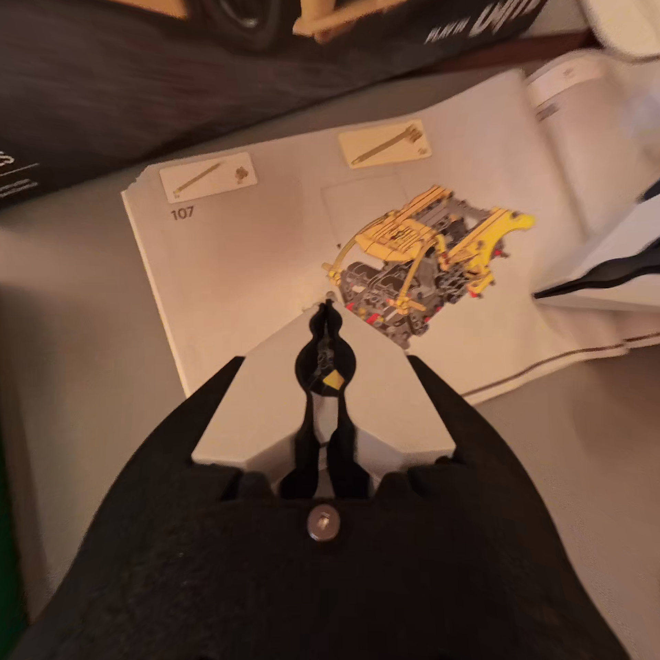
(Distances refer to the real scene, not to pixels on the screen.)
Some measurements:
Distance of pixel x=625, y=496 relative to pixel x=249, y=377? Tell me briefly.
About 25.3 cm apart.
Distance of pixel x=490, y=47 relative to pixel x=24, y=287? Tell me briefly.
About 34.7 cm apart.
Distance of pixel x=172, y=653 relative to pixel x=340, y=172? Tell me briefly.
About 20.3 cm apart.
Range to pixel x=24, y=287? Tell me briefly.
Around 15.2 cm.
For this photo, is pixel x=172, y=653 or pixel x=340, y=172 closer to the camera? Tell me briefly.
Pixel x=172, y=653 is closer to the camera.
distance camera pixel x=625, y=496
Tell me briefly.
Estimated at 17.9 cm.
